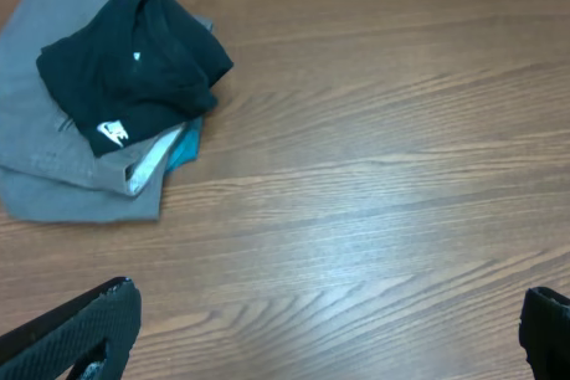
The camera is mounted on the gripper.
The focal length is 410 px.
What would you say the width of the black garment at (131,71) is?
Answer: 18.2 centimeters
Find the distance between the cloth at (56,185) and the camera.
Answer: 46.0 centimeters
